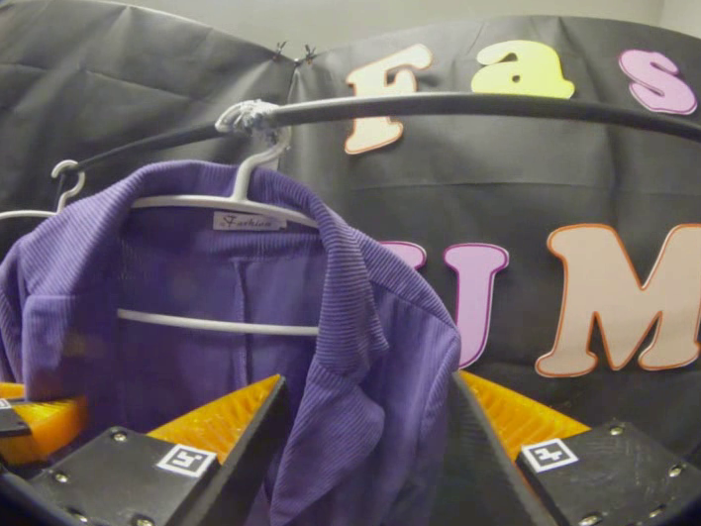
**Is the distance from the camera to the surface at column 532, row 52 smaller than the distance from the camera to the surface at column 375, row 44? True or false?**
True.

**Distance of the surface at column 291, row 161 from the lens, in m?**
0.90

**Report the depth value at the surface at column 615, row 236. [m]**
0.38

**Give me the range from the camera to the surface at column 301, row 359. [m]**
0.23

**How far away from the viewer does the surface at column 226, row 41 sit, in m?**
0.77

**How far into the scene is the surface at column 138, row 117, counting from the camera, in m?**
0.60

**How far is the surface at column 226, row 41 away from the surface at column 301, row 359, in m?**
1.16

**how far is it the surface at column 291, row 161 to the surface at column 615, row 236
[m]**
0.86

